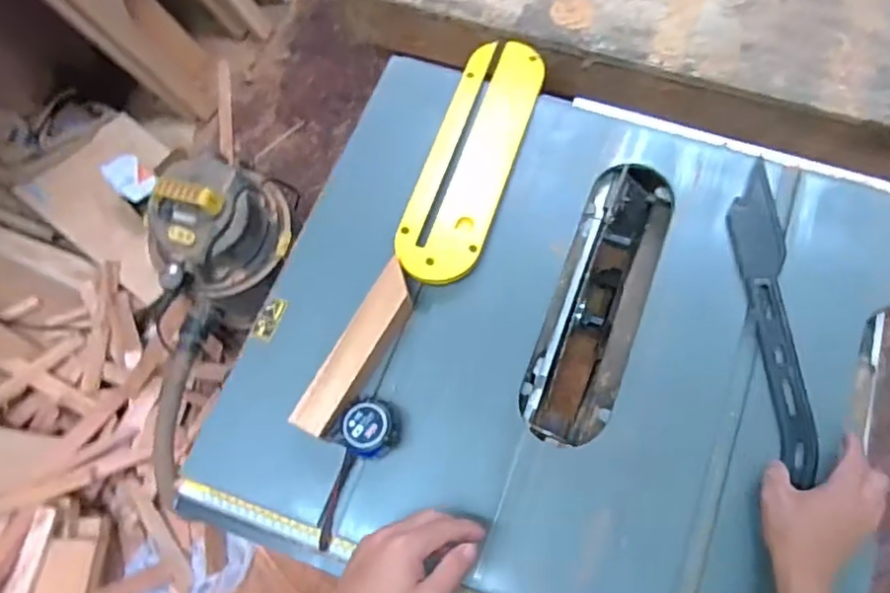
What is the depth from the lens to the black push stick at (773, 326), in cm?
66.1
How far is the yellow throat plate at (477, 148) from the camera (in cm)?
72.1
